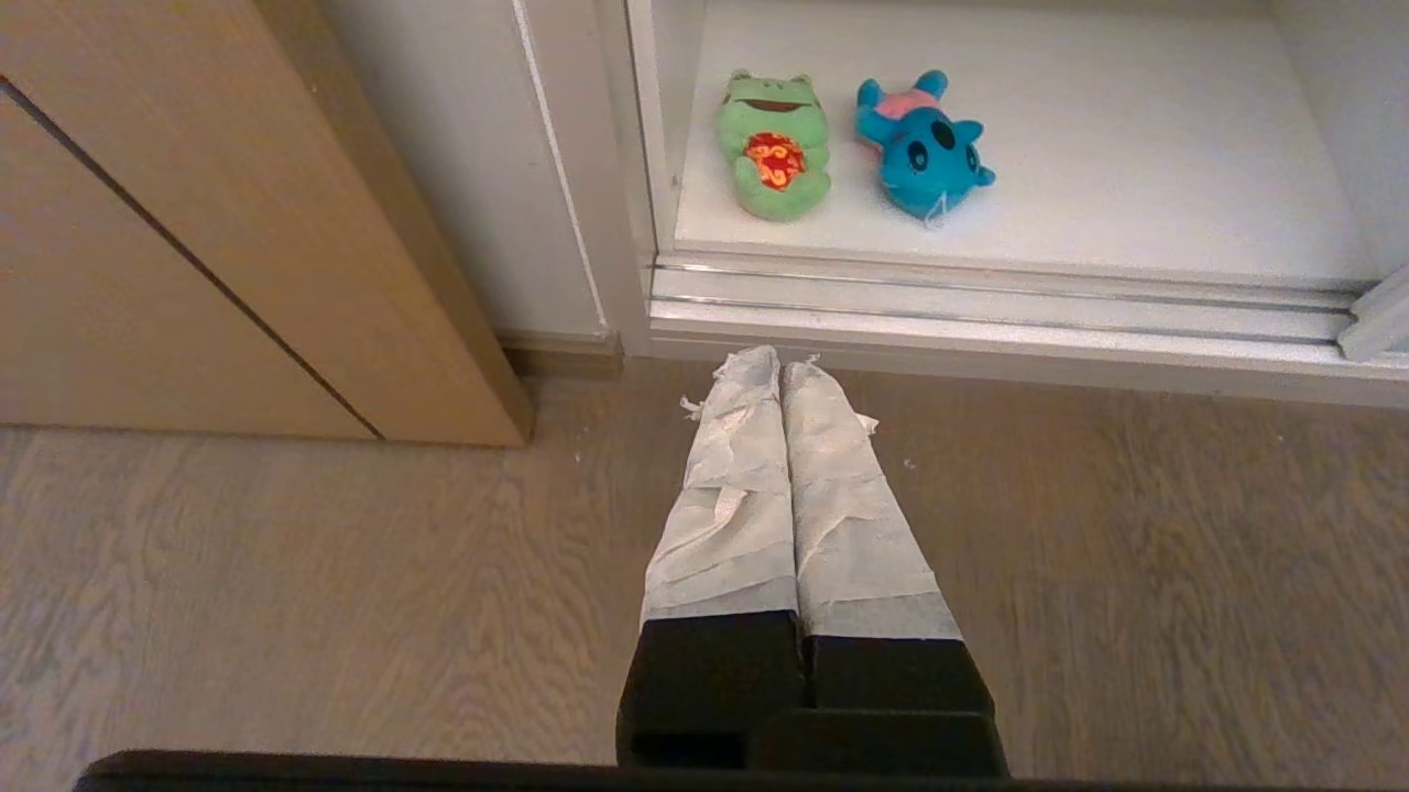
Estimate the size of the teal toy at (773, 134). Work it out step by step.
Actual span: about 15.9 cm
Opposite edges: (771, 79), (777, 220)
Span in the image = sqrt((777 - 771)^2 + (220 - 79)^2) = 141 px
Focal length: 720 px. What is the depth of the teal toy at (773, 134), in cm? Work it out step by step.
Distance from the camera = focal length * actual span / span in the image = 720 * 15.9 / 141 = 81.2 cm
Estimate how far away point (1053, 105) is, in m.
0.877
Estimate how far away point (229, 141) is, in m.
0.373
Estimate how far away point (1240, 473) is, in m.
0.748
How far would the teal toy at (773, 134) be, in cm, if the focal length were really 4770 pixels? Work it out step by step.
Distance from the camera = focal length * actual span / span in the image = 4770 * 15.9 / 141 = 537.9 cm
